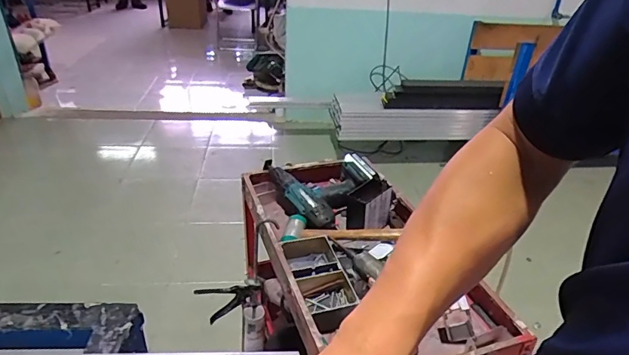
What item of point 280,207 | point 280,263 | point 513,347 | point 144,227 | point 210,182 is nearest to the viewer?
point 513,347

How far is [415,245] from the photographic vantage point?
35.1 centimetres

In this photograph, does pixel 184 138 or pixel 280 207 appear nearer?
pixel 280 207

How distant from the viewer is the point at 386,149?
8.820 ft

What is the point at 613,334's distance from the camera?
0.235 m

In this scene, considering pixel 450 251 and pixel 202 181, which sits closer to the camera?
pixel 450 251

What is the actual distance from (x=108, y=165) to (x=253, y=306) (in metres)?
1.801

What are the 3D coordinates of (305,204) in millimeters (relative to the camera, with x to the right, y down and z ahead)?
(-21, 61, 1009)

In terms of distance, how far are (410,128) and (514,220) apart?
7.152ft

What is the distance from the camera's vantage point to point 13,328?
56.1cm

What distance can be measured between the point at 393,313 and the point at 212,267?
63.51 inches

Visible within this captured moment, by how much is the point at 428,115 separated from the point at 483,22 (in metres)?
0.686

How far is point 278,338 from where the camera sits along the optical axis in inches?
38.61

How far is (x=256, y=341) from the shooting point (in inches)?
42.44

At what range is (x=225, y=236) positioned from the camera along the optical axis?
1.975m

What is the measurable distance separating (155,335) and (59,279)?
436 mm

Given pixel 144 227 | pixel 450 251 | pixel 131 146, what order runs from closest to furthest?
pixel 450 251 < pixel 144 227 < pixel 131 146

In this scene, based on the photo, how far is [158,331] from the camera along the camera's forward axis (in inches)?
58.57

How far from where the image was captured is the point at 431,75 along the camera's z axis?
2.679 meters

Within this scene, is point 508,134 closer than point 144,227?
Yes

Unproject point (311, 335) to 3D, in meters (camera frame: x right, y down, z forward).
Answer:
(-0.005, 0.251, 0.698)

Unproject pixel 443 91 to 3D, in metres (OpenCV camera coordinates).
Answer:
(0.690, -0.463, 2.370)

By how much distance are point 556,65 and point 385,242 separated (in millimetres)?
649
